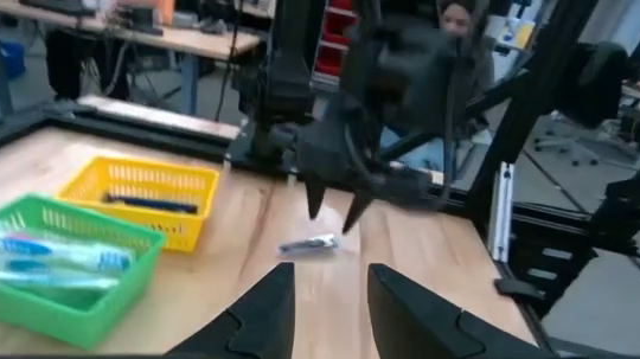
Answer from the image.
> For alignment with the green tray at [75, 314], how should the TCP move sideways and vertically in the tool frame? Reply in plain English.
Lining up the fingers on the green tray means moving them 17 centimeters to the left and 10 centimeters down.
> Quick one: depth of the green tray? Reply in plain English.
The distance between the lens and the green tray is 27 centimeters.
